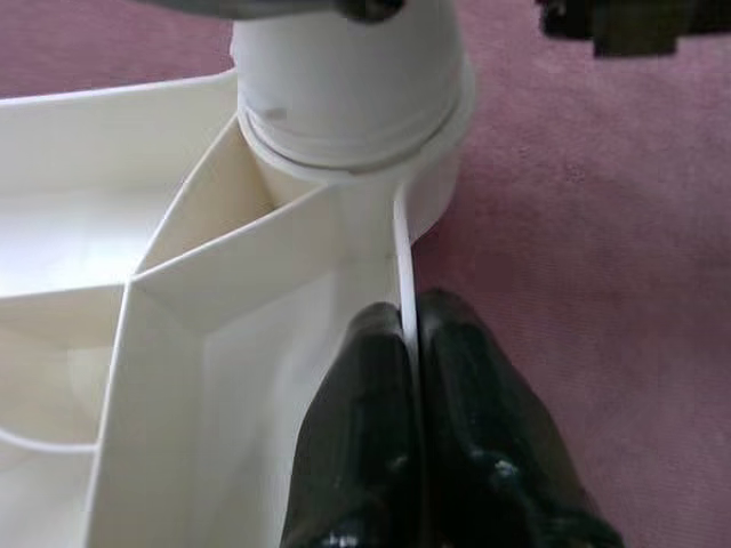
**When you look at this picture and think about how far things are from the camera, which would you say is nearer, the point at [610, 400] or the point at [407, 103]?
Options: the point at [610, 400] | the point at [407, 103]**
the point at [407, 103]

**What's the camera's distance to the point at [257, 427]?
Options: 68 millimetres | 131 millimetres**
131 millimetres

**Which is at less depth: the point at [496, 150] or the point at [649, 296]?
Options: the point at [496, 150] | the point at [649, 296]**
the point at [649, 296]

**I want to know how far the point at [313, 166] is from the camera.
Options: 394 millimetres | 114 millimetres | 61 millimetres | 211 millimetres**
114 millimetres

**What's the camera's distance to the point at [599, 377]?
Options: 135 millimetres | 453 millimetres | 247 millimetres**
135 millimetres

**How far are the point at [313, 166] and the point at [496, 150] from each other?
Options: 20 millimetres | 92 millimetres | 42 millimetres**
92 millimetres

